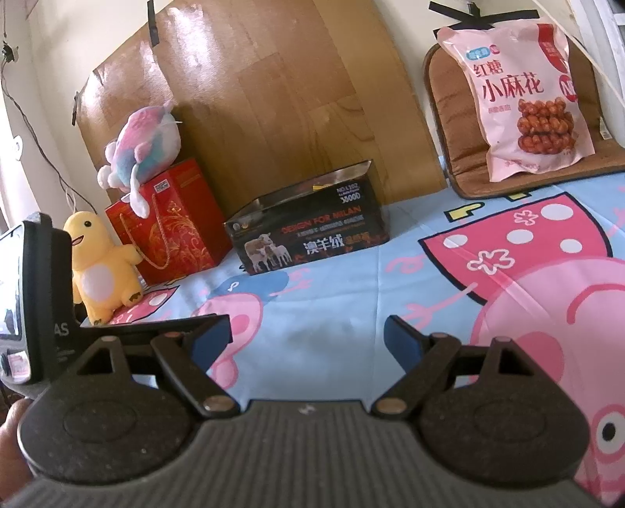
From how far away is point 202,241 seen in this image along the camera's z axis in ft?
1.593

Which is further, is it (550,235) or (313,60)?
(313,60)

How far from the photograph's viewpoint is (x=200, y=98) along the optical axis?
0.467 m

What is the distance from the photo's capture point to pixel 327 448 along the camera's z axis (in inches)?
1.71

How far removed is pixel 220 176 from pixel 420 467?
0.564 meters

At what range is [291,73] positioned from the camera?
1.334 feet

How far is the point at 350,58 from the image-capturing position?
371 millimetres

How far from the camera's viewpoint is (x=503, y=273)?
0.190m

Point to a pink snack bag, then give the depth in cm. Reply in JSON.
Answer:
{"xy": [525, 98], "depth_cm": 25.4}

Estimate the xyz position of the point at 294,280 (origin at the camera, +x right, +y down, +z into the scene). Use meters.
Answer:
(-0.011, 0.034, 0.331)

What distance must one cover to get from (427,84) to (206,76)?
382mm

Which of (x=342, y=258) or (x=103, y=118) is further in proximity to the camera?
(x=103, y=118)

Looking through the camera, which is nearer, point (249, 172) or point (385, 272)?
point (385, 272)

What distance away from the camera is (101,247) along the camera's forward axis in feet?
1.455

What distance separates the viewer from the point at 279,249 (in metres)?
0.365

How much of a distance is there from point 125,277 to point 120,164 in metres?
0.214

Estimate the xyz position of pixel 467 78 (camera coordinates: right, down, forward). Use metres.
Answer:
(0.229, -0.242, 0.307)

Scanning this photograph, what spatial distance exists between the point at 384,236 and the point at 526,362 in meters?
0.267

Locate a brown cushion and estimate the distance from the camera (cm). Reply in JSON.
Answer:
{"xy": [441, 129], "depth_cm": 39.9}
